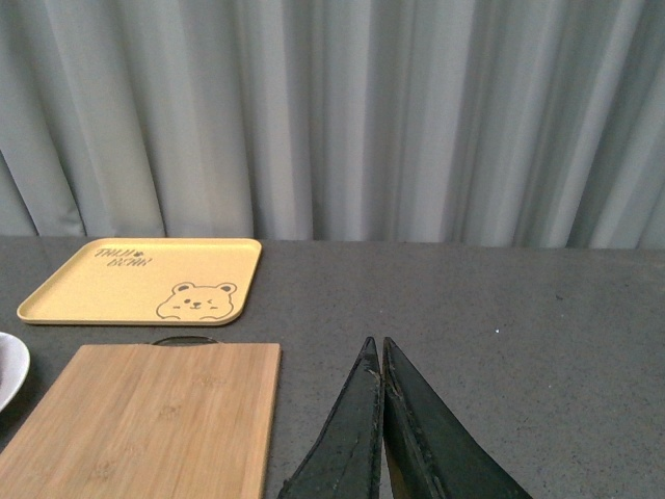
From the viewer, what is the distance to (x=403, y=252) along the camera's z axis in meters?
0.724

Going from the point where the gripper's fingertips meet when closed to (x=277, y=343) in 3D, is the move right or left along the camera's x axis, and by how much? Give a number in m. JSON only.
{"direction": "left", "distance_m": 0.074}

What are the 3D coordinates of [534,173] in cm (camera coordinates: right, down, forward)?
(34.5, -13.9, 70.4)

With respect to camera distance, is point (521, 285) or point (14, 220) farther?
point (14, 220)

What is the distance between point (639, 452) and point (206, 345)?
0.456 metres

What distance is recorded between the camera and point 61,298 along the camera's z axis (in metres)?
0.601

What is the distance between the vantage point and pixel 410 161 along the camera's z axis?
71.0 centimetres

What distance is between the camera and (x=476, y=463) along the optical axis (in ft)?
0.205

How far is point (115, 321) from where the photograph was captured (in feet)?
1.787

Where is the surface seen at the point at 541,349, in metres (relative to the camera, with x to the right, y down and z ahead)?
(0.256, 0.117, 0.505)

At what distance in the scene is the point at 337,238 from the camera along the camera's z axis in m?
0.790

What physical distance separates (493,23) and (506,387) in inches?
19.98

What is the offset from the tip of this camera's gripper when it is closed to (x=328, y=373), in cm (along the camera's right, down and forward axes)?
(-1.3, 11.3, 37.2)

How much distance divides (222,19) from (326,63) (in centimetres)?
16.3

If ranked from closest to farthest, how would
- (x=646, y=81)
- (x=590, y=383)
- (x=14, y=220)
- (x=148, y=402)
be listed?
1. (x=148, y=402)
2. (x=590, y=383)
3. (x=646, y=81)
4. (x=14, y=220)

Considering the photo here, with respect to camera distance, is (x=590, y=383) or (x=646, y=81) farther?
(x=646, y=81)

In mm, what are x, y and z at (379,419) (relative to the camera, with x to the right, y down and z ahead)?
(9, 31, 77)

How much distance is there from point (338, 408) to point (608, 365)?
528 millimetres

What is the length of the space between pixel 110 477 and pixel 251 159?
510 millimetres

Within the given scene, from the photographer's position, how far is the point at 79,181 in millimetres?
720

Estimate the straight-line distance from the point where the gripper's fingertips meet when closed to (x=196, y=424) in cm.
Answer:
34.8

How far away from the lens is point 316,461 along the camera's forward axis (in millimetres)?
62

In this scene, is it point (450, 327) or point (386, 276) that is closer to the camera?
point (450, 327)

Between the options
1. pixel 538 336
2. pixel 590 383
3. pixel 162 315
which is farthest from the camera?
pixel 162 315

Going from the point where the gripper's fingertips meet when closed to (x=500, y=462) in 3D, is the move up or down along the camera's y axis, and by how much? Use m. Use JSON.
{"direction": "down", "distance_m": 0.168}

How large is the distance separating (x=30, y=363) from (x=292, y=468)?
352 mm

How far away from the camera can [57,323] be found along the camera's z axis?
1.813 feet
